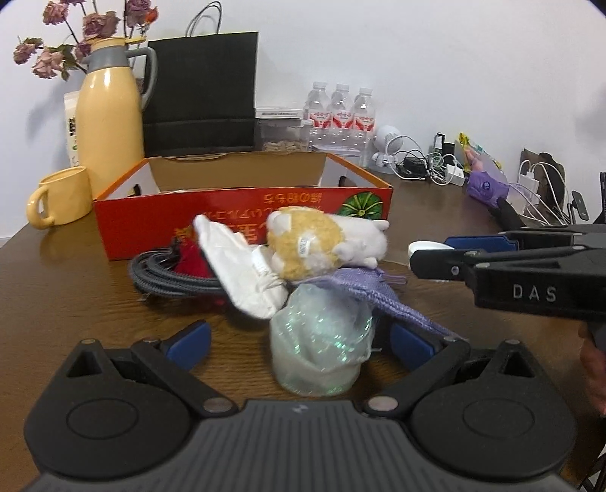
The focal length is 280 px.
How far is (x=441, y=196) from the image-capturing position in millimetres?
582

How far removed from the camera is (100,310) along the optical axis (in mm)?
197

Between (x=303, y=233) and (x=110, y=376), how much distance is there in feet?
0.50

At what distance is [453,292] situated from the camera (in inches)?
10.11

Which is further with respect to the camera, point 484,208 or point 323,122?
point 323,122

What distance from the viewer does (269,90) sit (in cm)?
63.1

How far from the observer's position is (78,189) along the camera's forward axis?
348 mm

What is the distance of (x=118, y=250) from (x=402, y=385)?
0.973 ft

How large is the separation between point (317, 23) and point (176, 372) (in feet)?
2.62

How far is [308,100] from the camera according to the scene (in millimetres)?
651

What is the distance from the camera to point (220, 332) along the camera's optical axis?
0.648ft

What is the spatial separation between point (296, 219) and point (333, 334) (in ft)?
0.31

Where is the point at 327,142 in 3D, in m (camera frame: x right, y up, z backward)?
(0.067, 0.280, -0.678)

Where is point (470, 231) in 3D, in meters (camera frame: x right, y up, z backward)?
(0.281, 0.036, -0.407)

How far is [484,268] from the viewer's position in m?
0.11

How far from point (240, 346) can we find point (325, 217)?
0.11 m

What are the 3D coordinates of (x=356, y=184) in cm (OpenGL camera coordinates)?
(7.9, 9.8, -39.0)

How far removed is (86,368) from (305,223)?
0.16 metres

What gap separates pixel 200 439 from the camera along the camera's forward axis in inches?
1.80

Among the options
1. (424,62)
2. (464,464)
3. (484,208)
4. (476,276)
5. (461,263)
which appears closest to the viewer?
(464,464)

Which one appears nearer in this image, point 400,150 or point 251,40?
point 251,40

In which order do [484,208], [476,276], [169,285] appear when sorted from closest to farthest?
1. [476,276]
2. [169,285]
3. [484,208]

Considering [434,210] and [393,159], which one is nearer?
[434,210]
